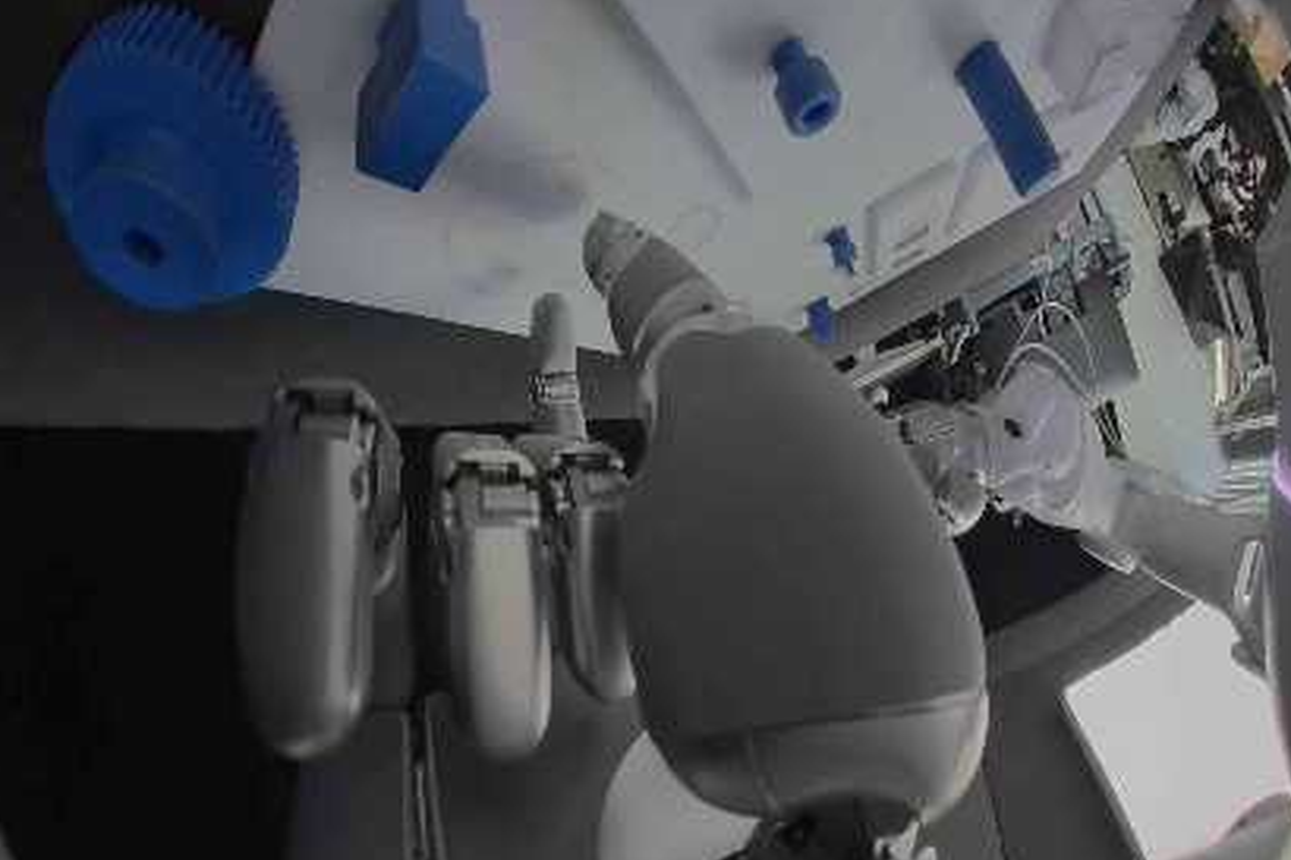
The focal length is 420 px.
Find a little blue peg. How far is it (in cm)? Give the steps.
Location: (804, 89)
Edge pixels: (779, 42), (822, 126)
Size in pixels = √((822 - 779)² + (126 - 42)²) = 94 px
Physical size ≈ 1.7 cm
Distance = focal length × physical size / size in pixels = 420 × 1.7 / 94 = 7.6 cm
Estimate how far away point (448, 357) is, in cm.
19.0
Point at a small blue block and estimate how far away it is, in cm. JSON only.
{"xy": [417, 77], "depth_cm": 4.6}
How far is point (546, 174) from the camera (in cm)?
10.9
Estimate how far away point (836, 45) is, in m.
0.079
